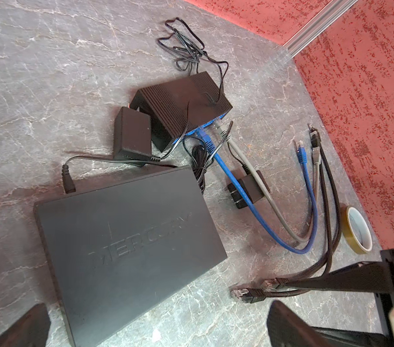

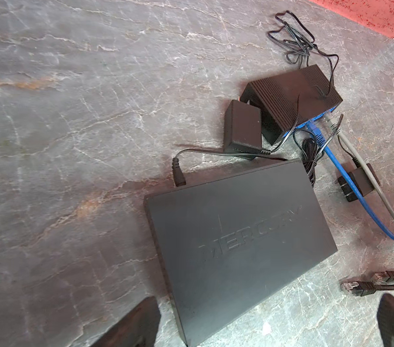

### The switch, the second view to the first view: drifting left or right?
left

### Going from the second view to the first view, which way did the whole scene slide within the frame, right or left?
left

